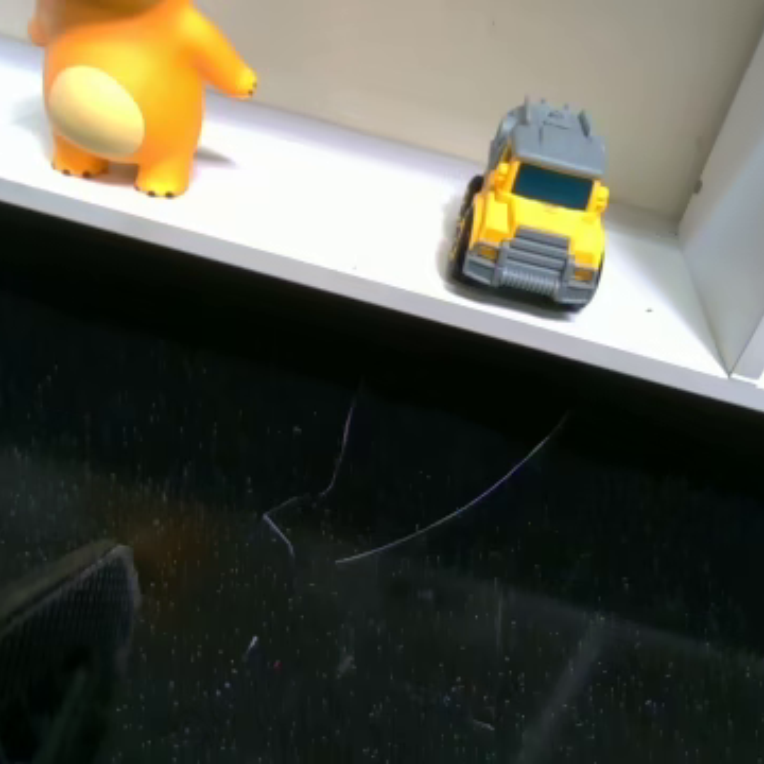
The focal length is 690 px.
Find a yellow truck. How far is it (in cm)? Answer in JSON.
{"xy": [531, 226], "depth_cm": 27.8}
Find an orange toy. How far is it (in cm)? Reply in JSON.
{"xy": [139, 51], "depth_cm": 28.6}
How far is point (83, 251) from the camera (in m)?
0.441
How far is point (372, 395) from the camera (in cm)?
38.9
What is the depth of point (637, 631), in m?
0.292
